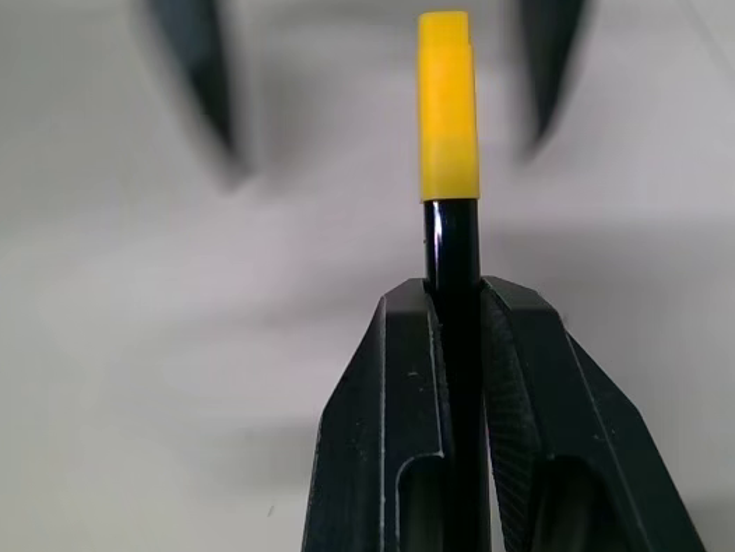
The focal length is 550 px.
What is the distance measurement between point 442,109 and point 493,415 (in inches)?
2.01

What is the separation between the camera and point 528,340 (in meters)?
0.070

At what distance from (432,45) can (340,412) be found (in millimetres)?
66

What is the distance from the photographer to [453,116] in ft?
0.308

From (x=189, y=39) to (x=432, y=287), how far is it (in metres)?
0.088

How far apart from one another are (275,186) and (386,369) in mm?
97

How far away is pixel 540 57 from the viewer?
0.136 metres

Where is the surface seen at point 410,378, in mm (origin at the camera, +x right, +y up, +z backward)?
(5, -12, -67)

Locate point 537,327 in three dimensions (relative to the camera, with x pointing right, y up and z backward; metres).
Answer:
(0.022, -0.007, -0.072)

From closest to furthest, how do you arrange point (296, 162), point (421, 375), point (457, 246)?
1. point (421, 375)
2. point (457, 246)
3. point (296, 162)

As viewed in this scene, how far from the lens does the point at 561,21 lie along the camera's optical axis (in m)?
0.134

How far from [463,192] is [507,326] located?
30mm

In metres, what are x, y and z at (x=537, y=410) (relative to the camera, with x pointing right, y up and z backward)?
(0.019, -0.015, -0.062)

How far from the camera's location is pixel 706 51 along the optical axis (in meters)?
0.231

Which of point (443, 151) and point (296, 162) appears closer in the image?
point (443, 151)

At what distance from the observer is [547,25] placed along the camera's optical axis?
0.132 meters

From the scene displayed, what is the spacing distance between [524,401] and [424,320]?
0.061 ft

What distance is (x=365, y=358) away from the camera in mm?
72

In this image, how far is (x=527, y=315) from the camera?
74 mm

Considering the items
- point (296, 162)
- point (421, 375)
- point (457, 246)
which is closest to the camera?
point (421, 375)

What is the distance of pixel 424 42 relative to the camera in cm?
9.7

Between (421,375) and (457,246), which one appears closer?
(421,375)
